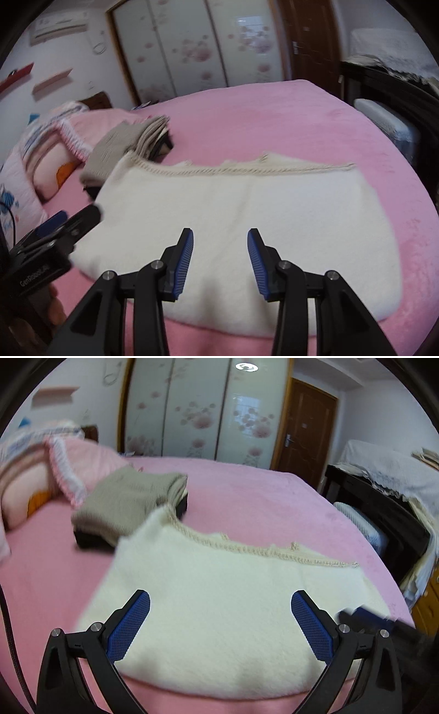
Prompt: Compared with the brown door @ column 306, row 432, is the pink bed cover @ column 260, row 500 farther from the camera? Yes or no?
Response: no

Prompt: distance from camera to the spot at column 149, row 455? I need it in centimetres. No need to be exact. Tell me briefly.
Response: 178 cm.

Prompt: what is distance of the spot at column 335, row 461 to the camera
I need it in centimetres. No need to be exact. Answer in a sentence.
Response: Its depth is about 189 cm.

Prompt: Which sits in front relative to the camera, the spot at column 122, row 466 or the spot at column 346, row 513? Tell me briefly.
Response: The spot at column 122, row 466.

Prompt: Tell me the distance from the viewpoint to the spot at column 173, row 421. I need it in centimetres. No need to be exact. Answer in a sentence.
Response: It's roughly 152 cm from the lens.

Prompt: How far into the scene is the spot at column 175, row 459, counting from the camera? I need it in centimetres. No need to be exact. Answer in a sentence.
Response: Its depth is about 121 cm.

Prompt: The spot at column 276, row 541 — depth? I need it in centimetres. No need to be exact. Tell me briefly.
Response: 41 cm, roughly.

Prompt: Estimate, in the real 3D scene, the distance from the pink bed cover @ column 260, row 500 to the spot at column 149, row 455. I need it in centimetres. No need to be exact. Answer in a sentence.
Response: It comes to 180 cm.

